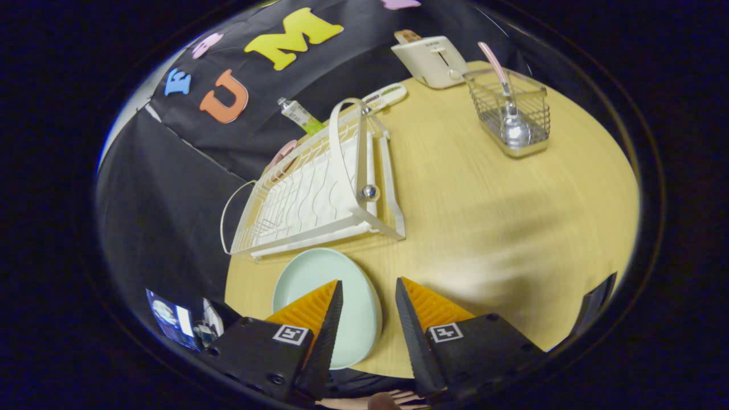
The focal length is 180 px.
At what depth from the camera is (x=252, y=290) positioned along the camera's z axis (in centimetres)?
33.6

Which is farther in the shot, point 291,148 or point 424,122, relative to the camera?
point 291,148

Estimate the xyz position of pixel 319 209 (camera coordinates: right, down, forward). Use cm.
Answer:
(-8.5, -0.3, 30.4)

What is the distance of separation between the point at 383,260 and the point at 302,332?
14.1cm

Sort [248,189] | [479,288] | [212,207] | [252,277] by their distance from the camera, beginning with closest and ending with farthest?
[479,288]
[252,277]
[212,207]
[248,189]

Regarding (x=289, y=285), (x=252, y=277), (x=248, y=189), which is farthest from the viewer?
(x=248, y=189)

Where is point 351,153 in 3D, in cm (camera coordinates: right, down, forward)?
(-3.4, -12.3, 32.9)

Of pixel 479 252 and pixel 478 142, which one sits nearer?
pixel 479 252

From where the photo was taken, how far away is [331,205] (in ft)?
0.951

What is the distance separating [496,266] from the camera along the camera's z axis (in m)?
0.125

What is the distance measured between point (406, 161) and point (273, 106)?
72.7 cm

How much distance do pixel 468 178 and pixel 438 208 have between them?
53mm

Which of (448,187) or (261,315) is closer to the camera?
(448,187)

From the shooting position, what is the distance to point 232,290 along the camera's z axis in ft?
1.377

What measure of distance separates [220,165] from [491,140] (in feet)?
3.849

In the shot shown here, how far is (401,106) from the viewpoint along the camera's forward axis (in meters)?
0.342

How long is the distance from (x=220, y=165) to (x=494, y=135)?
1.174 m

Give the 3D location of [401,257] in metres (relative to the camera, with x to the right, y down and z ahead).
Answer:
(0.033, 0.056, 0.183)

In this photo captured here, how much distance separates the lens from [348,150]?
342 millimetres

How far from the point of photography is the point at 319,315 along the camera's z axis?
86 mm

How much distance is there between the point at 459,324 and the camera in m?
0.062

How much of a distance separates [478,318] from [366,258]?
15.5cm

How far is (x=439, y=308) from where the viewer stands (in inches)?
3.54
